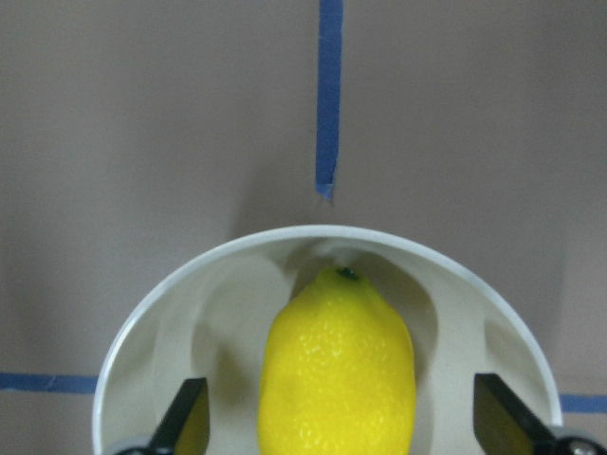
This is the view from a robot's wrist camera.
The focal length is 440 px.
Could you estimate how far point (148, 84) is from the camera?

roughly 195 millimeters

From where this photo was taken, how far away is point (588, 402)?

roughly 208 millimeters

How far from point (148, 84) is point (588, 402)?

roughly 252 millimeters

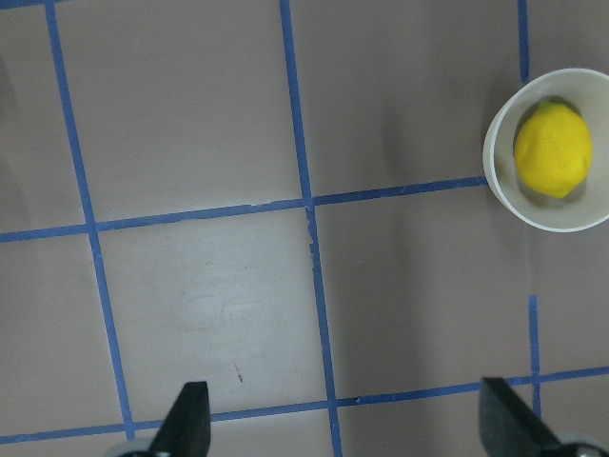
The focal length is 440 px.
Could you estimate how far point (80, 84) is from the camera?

roughly 462 millimeters

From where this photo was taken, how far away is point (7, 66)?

roughly 459 millimeters

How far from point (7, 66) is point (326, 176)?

roughly 354 millimeters

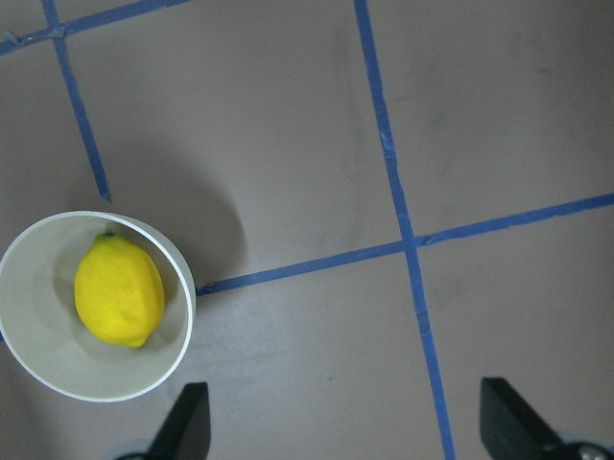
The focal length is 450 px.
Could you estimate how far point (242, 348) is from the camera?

roughly 409 millimeters

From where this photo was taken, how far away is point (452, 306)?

roughly 392 millimeters

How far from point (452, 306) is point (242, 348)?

roughly 192 millimeters

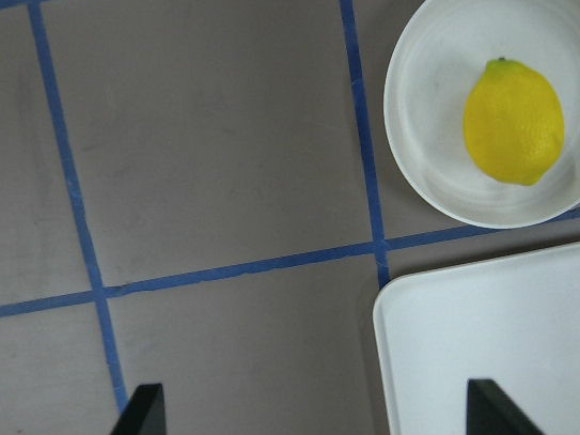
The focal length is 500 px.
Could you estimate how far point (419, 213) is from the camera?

roughly 416 millimeters

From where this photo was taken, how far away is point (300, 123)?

roughly 397 millimeters

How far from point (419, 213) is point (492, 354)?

roughly 143 millimeters

